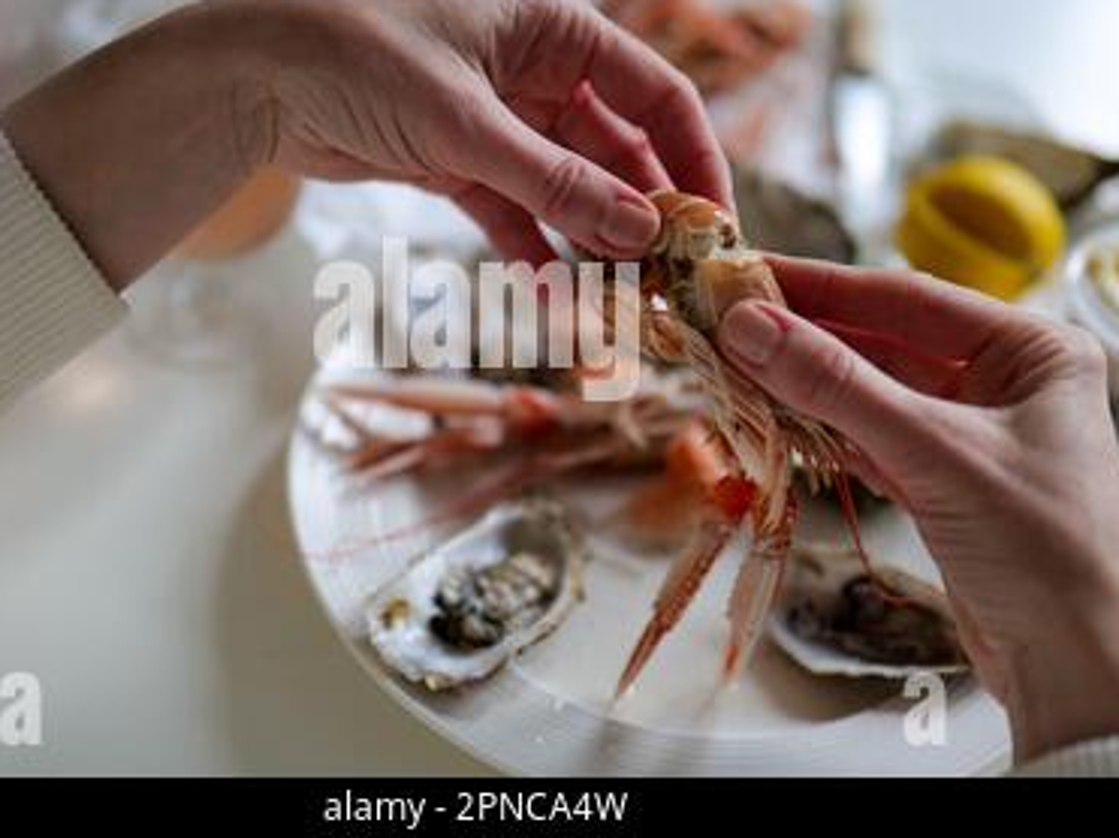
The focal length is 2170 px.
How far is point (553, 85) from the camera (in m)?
0.793
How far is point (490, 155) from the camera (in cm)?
71.8
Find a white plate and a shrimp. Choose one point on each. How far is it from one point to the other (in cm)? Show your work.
White plate: at (604, 637), depth ≈ 79.2 cm
Shrimp: at (734, 417), depth ≈ 75.4 cm
Offset in the image plane ≈ 9.2 cm
Depth offset = 79.2 - 75.4 = 3.8 cm
Total distance = √(offset in the image plane² + depth offset²) = √(9.2² + 3.8²) = 10.0 cm
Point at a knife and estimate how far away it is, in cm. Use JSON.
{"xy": [861, 113], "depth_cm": 96.1}
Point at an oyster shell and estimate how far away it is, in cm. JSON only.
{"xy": [481, 595], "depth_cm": 78.8}
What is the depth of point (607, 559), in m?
0.819
